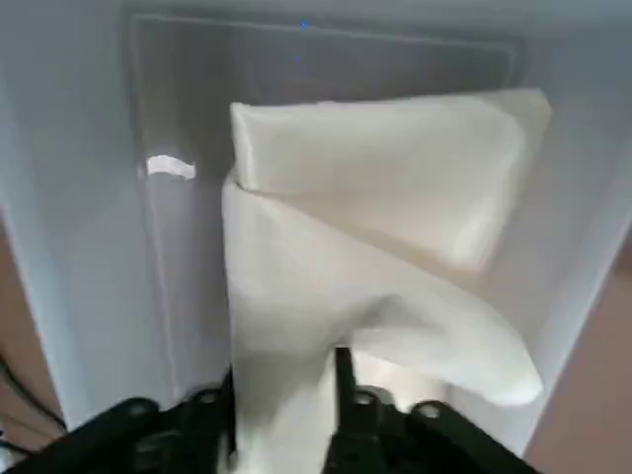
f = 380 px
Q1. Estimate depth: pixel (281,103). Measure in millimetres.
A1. ~225 millimetres

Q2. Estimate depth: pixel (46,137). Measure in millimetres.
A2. ~172 millimetres

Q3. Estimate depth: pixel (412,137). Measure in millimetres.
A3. ~170 millimetres

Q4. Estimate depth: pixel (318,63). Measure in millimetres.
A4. ~215 millimetres

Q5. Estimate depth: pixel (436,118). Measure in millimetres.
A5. ~176 millimetres

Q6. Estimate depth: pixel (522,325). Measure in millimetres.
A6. ~207 millimetres

